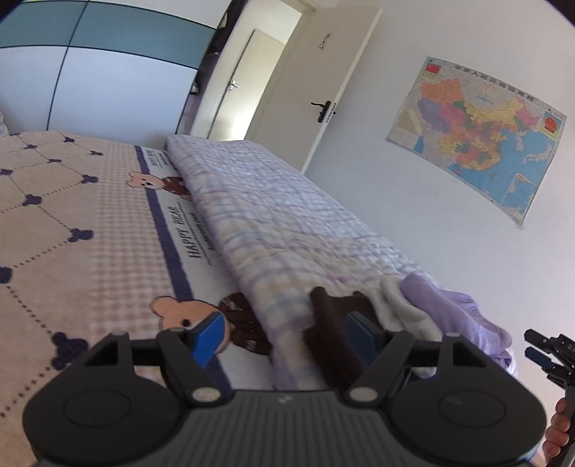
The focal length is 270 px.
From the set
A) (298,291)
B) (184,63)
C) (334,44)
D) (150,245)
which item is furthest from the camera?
(334,44)

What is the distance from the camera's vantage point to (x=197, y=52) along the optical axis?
1227mm

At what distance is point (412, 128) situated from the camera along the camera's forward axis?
1401mm

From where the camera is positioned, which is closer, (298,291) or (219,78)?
(298,291)

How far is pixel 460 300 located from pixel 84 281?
1.993 feet

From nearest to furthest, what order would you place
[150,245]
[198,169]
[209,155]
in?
[150,245] < [198,169] < [209,155]

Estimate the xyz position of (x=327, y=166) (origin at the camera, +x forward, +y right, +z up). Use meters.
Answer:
(1.891, 0.311, 0.636)

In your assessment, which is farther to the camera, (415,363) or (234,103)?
(234,103)

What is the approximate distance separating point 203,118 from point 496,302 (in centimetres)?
352.3

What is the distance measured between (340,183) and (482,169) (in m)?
0.98

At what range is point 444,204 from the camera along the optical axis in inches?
50.52

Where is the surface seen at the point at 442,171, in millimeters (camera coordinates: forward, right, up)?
(1279, 890, 458)

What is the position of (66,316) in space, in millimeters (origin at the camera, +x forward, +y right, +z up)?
(276, -305, -89)

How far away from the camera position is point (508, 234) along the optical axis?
100.5 centimetres

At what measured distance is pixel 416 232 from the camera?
142.1cm

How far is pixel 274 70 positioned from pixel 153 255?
7.966 ft

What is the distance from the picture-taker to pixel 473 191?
1145mm

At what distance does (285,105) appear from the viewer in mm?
2034

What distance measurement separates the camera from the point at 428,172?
134.9cm

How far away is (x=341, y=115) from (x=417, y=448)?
2.08 m

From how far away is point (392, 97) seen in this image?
1.47 meters

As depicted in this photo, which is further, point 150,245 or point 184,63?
point 184,63

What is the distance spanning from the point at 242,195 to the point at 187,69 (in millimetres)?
1229
